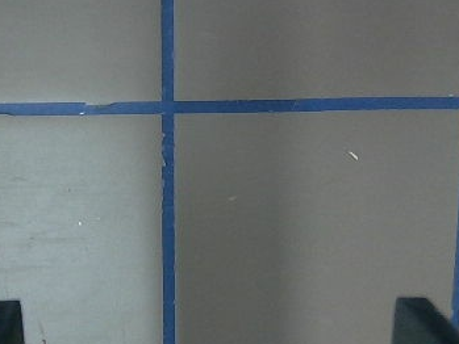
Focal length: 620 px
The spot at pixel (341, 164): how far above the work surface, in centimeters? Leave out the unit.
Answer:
0.0
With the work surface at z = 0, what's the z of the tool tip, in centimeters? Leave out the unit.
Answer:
32.9
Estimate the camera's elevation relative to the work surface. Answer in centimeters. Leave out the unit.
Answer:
48.0
